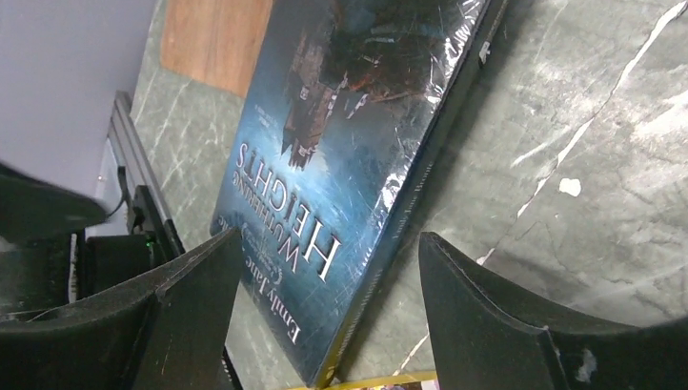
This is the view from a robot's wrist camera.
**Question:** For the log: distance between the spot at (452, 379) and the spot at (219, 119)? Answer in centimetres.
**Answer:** 30.1 cm

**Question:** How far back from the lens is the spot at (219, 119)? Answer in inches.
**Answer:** 13.8 in

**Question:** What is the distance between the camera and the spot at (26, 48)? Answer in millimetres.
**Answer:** 507 mm

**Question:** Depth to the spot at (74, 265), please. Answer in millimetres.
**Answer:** 362 mm

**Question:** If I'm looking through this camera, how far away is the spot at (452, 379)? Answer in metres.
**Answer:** 0.104 m

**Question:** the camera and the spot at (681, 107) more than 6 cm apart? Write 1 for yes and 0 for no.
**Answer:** 1

